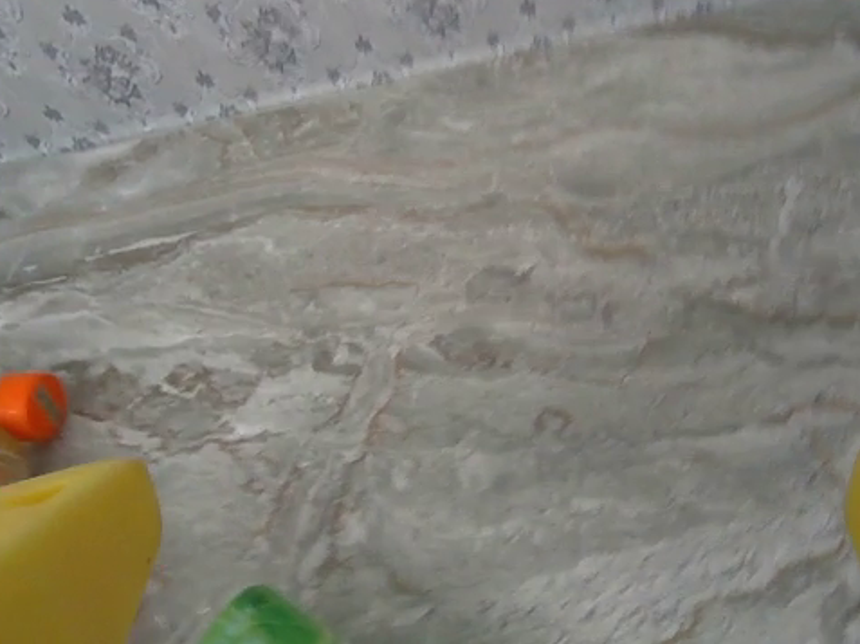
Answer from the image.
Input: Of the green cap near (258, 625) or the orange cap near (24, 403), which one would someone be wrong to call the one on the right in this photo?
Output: the orange cap
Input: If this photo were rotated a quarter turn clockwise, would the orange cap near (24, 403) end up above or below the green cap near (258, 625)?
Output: above
